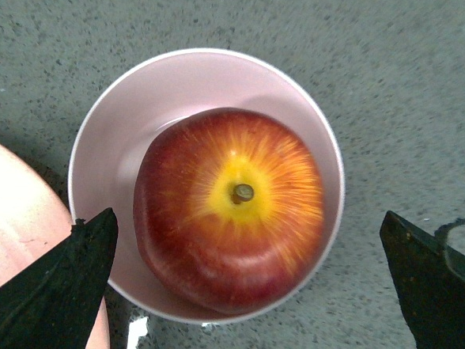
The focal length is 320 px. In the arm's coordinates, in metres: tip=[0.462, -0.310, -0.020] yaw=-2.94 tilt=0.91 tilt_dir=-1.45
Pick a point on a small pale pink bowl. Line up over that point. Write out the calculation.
Small pale pink bowl: pixel (122, 127)
Spot straight below the gripper: (248, 221)
Offset right in the picture ≈ -0.051 m
Offset up in the picture ≈ 0.049 m
Picture right, in the arm's axes = (cos(yaw), sin(yaw)) = (cos(-2.94), sin(-2.94)) = (-0.980, -0.200)
Picture up, in the arm's axes = (-sin(yaw), cos(yaw)) = (0.200, -0.980)
Move = offset right · picture right + offset up · picture up = -0.051 · (-0.980, -0.200) + 0.049 · (0.200, -0.980) = (0.060, -0.038) m
Target = tip + move = (0.462, -0.310) + (0.060, -0.038) = (0.522, -0.348) m
Distance to move = √(0.060² + (-0.038)²) = 0.071 m
Lined up before moving (within 0.02 m)? 0.071 ≥ 0.02, so no
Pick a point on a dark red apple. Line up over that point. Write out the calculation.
Dark red apple: pixel (229, 206)
Spot straight below the gripper: (248, 221)
Offset right in the picture ≈ -0.006 m
Offset up in the picture ≈ 0.004 m
Picture right, in the arm's axes = (cos(yaw), sin(yaw)) = (cos(-2.94), sin(-2.94)) = (-0.980, -0.200)
Picture up, in the arm's axes = (-sin(yaw), cos(yaw)) = (0.200, -0.980)
Move = offset right · picture right + offset up · picture up = -0.006 · (-0.980, -0.200) + 0.004 · (0.200, -0.980) = (0.007, -0.003) m
Target = tip + move = (0.462, -0.310) + (0.007, -0.003) = (0.469, -0.313) m
Distance to move = √(0.007² + (-0.003)²) = 0.008 m
Lined up before moving (within 0.02 m)? 0.008 < 0.02, so yes
